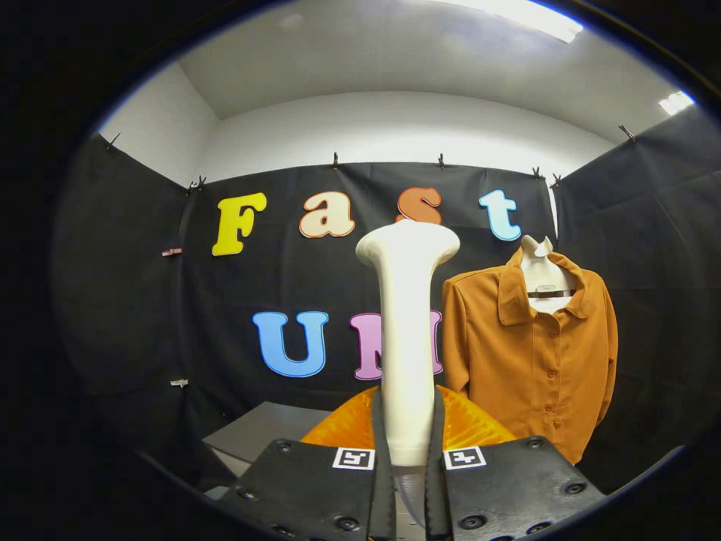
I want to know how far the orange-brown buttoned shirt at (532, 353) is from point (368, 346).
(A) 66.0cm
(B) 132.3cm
(A) 66.0cm
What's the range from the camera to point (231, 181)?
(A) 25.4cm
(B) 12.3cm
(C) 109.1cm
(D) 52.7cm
(C) 109.1cm
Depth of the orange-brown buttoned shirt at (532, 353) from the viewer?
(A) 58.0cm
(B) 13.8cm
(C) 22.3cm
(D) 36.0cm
(D) 36.0cm
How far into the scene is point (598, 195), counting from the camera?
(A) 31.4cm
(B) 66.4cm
(B) 66.4cm
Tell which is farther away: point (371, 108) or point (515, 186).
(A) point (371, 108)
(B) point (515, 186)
(A) point (371, 108)
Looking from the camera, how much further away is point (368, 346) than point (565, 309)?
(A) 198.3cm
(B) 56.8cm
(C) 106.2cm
(B) 56.8cm
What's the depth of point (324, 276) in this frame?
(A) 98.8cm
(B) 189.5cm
(A) 98.8cm
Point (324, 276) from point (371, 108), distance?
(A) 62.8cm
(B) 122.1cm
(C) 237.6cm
(B) 122.1cm
